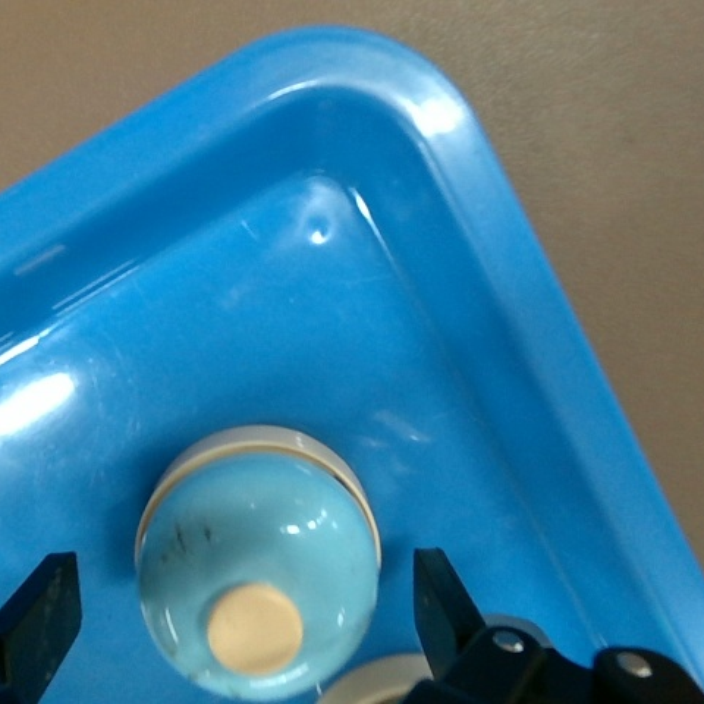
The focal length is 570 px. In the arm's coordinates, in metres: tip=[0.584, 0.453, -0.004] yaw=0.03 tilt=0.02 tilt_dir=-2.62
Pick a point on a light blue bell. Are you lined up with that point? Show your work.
Light blue bell: at (258, 558)
Where the gripper would land: (246, 560)
Gap right in the image: about 0.007 m
Gap up in the image: about 0.020 m
Image right, in the arm's axes = (cos(yaw), sin(yaw)) = (cos(0.03), sin(0.03)) = (1.000, 0.030)
Image up, in the arm's axes = (-sin(yaw), cos(yaw)) = (-0.030, 1.000)
Move = gap right * image right + gap up * image up = 0.007 * (1.000, 0.030) + 0.020 * (-0.030, 1.000) = (0.006, 0.020) m
Goal = tip + move = (0.584, 0.453) + (0.006, 0.020) = (0.590, 0.473) m
Length of the move = sqrt(0.006^2 + 0.020^2) = 0.021 m
Lined up (within 0.02 m)? 0.021 >= 0.02, so no
